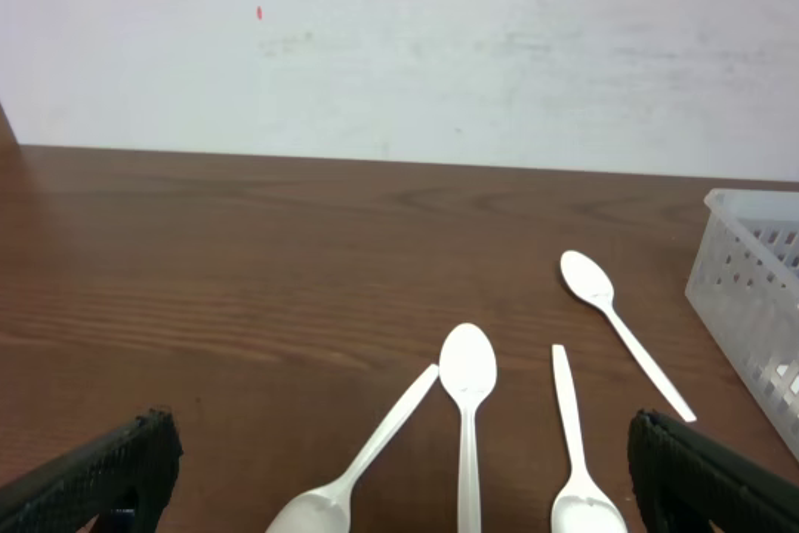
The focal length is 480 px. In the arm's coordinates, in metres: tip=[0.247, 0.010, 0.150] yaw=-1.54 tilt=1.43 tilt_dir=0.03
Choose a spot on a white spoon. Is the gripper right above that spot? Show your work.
White spoon: pixel (583, 511)
Spot straight below the gripper: below the picture
Gap right in the picture ≈ 0.097 m
Gap up in the picture ≈ 0.068 m
Picture right, in the arm's axes = (cos(yaw), sin(yaw)) = (cos(-1.54), sin(-1.54)) = (0.031, -1.000)
Picture up, in the arm's axes = (-sin(yaw), cos(yaw)) = (1.000, 0.031)
Move = gap right × picture right + gap up × picture up = 0.097 × (0.031, -1.000) + 0.068 × (1.000, 0.031) = (0.071, -0.095) m
Goal = tip + move = (0.247, 0.010) + (0.071, -0.095) = (0.318, -0.085) m
Length of the move = √(0.071² + (-0.095)²) = 0.119 m
Lined up (within 0.02 m)? 0.119 ≥ 0.02, so no
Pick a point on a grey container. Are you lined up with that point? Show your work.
Grey container: pixel (777, 283)
Spot straight below the gripper: below the picture
Gap right in the picture ≈ 0.224 m
Gap up in the picture ≈ 0.166 m
Picture right, in the arm's axes = (cos(yaw), sin(yaw)) = (cos(-1.54), sin(-1.54)) = (0.031, -1.000)
Picture up, in the arm's axes = (-sin(yaw), cos(yaw)) = (1.000, 0.031)
Move = gap right × picture right + gap up × picture up = 0.224 × (0.031, -1.000) + 0.166 × (1.000, 0.031) = (0.173, -0.219) m
Goal = tip + move = (0.247, 0.010) + (0.173, -0.219) = (0.420, -0.209) m
Length of the move = √(0.173² + (-0.219)²) = 0.279 m
Lined up (within 0.02 m)? 0.279 ≥ 0.02, so no
